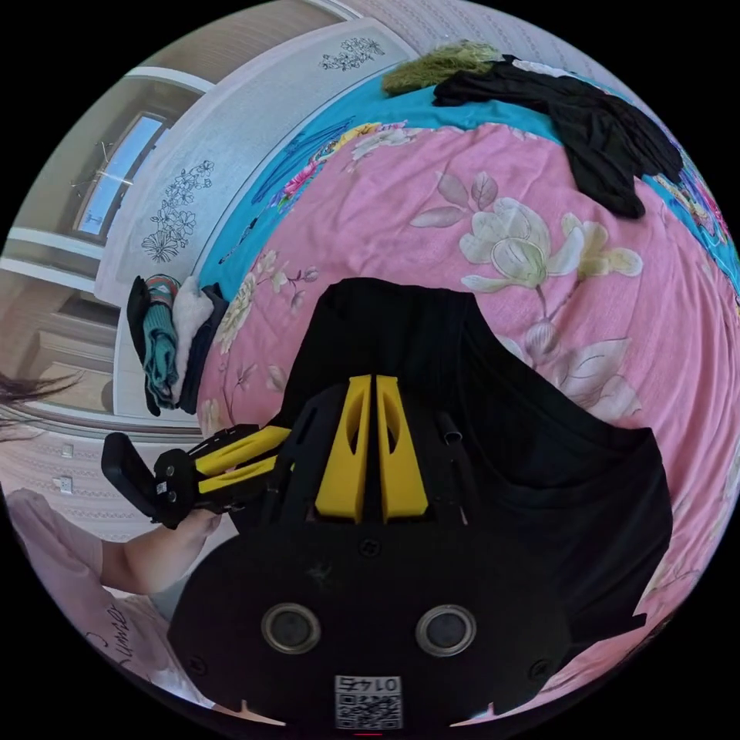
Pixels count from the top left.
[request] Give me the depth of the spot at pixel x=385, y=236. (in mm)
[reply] 201
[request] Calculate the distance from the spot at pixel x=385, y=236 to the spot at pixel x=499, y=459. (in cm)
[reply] 23.0
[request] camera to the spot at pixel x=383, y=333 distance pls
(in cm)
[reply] 17.9
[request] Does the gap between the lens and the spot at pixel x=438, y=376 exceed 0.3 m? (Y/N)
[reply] N
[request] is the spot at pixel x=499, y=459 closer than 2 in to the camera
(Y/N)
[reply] N
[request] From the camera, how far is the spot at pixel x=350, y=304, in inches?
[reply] 7.9
